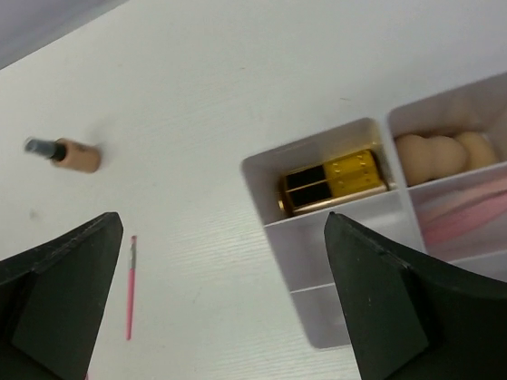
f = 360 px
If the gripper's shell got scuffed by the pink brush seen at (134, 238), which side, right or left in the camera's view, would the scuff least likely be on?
right

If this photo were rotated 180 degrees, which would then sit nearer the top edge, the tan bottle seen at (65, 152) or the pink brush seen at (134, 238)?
the pink brush

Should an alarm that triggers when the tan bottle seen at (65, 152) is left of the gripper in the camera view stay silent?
no

